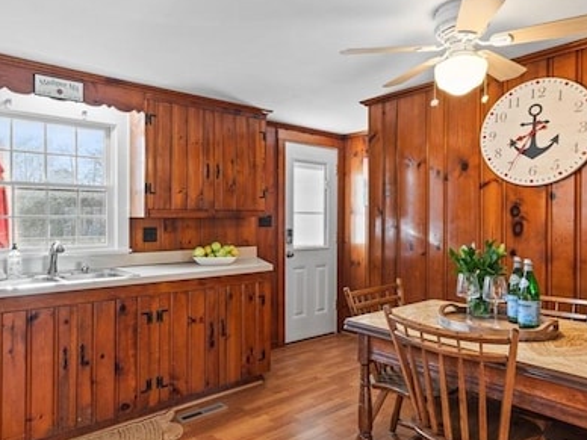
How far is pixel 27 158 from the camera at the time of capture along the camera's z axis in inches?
113

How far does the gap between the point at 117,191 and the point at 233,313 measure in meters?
1.26

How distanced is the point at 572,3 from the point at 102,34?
2302mm

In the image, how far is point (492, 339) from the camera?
1.52 meters

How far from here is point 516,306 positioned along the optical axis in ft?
6.82

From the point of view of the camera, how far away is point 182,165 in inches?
132

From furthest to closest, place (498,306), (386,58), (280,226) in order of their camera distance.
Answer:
(280,226) → (386,58) → (498,306)

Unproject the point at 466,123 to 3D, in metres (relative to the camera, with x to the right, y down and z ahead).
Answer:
(1.19, -0.67, 3.20)

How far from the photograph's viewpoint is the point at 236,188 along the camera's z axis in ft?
12.1

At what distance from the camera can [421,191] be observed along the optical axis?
3463 millimetres

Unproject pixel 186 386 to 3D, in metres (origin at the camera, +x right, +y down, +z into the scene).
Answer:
(-0.75, 1.15, 3.03)

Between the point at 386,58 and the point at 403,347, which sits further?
the point at 386,58

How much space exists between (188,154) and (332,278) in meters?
2.33

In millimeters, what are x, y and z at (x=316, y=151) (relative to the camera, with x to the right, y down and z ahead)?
(235, -724, 4798)

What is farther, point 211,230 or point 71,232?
point 211,230

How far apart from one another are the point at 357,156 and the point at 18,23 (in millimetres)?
3539

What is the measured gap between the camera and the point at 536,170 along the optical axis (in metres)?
2.82

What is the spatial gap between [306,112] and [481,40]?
5.97ft

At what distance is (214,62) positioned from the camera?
9.12 feet

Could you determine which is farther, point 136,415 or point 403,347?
point 136,415

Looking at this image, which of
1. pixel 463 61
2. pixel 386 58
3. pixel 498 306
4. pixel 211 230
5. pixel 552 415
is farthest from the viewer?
pixel 211 230

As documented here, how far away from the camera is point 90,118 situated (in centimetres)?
306

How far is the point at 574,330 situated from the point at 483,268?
1.55 feet
